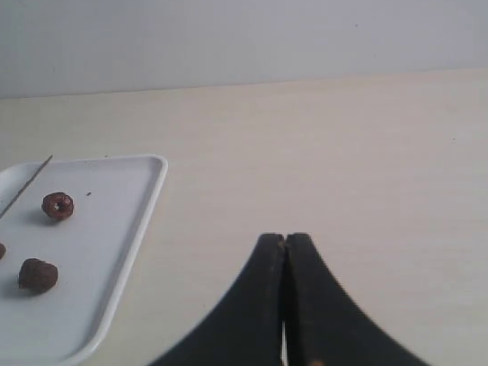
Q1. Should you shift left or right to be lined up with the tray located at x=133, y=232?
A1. Left, no doubt.

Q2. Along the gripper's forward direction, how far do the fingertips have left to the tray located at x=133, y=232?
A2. Estimated 0.259 m.

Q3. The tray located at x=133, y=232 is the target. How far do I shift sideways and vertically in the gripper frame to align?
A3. You'd move 0.136 m left and 0.152 m down.

